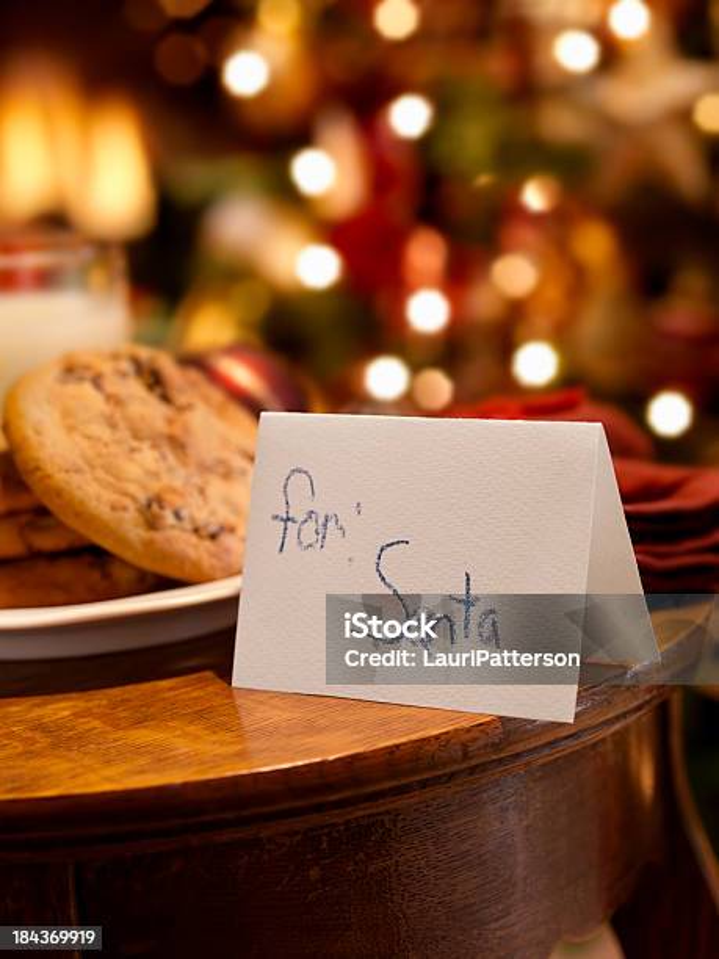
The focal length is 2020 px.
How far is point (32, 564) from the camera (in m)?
0.738
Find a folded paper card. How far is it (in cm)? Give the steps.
Pixel: (437, 549)
Endpoints: (246, 561), (635, 561)
Size in the image = 635 − 246 = 389 px
Physical size ≈ 13.0 cm
Depth = focal length × physical size ÷ size in the image = 2020 × 13.0 ÷ 389 = 67.5 cm
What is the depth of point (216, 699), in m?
0.685
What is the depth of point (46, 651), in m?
0.720
